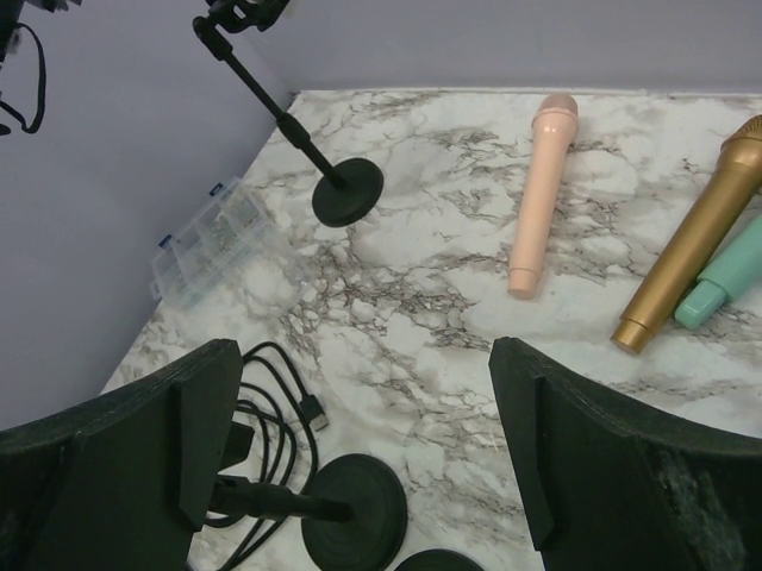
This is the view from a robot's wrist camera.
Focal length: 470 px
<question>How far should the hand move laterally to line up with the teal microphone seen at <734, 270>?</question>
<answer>right 10.9 inches</answer>
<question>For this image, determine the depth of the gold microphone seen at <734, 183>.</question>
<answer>15.0 inches</answer>
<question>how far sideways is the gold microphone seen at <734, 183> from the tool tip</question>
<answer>right 11.7 inches</answer>
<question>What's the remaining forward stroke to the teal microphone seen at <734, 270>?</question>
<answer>6.2 inches</answer>
